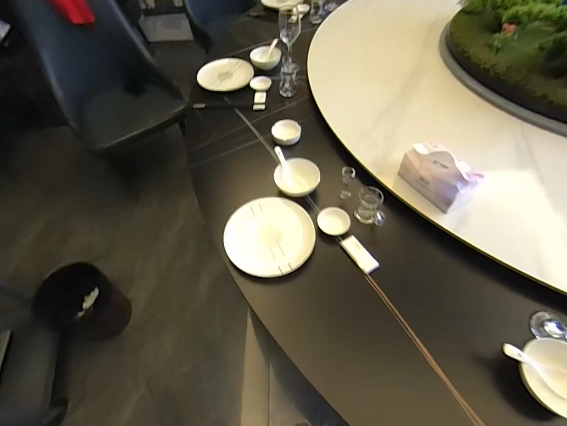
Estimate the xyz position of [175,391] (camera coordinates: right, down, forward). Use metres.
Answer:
(-0.448, 0.741, 1.225)

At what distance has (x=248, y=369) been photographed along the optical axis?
1.236m

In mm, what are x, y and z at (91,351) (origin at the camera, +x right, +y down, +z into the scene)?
(-813, 589, 1254)

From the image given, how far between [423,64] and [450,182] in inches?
24.37

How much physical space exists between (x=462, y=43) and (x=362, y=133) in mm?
548

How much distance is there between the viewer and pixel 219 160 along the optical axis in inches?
32.99

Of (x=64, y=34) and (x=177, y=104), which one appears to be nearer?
(x=64, y=34)

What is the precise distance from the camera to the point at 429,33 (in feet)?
3.667

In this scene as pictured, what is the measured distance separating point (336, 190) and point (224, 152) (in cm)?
33.9

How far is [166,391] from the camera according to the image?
122.6cm

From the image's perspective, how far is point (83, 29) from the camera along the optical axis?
1.391m

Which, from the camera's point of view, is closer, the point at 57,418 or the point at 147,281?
the point at 57,418

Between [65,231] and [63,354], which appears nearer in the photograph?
[63,354]

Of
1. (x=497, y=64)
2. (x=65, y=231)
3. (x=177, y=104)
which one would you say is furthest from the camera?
(x=65, y=231)

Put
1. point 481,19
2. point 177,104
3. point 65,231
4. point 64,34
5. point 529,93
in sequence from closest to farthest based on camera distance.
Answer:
1. point 529,93
2. point 481,19
3. point 64,34
4. point 177,104
5. point 65,231

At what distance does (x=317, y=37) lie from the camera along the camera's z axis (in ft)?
3.837

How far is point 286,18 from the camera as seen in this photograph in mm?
994

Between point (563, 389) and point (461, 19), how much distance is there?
1.171 meters

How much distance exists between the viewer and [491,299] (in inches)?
24.22

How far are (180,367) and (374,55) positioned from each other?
1.463m

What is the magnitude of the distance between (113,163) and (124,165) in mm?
51

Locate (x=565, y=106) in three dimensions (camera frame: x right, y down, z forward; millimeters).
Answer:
(743, -280, 778)

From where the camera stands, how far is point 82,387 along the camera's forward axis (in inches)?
46.82
